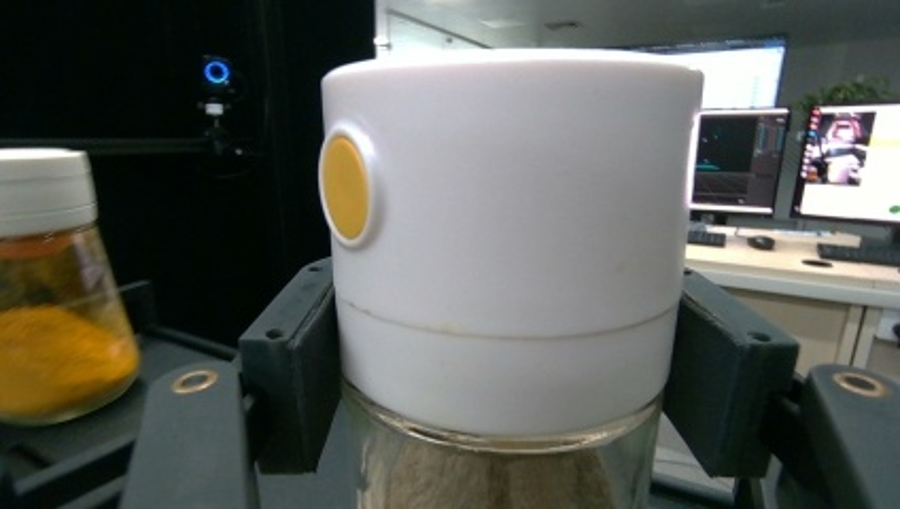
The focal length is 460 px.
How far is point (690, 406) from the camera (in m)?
0.079
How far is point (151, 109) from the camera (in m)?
1.047
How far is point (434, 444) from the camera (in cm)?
6.7
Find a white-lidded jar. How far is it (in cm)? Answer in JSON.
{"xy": [510, 242], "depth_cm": 5.6}
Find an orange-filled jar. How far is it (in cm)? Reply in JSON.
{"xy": [58, 308], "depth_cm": 19.9}
